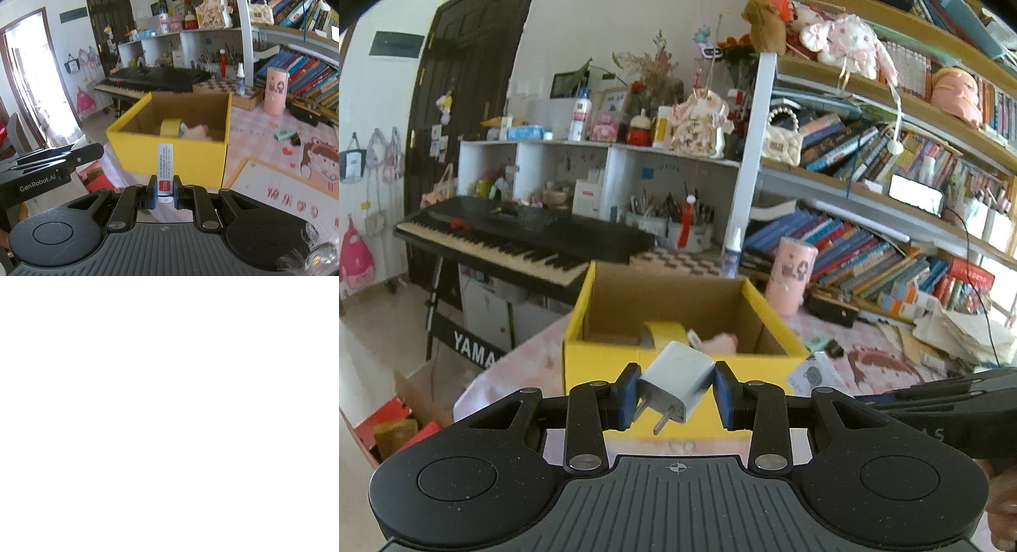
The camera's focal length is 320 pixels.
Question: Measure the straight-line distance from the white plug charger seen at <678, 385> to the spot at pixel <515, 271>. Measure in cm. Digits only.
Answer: 62.2

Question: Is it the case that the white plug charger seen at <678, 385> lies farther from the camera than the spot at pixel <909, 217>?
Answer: No

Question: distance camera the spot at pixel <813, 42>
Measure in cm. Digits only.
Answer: 53.4

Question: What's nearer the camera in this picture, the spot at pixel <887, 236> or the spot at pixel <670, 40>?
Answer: spot at pixel <887, 236>

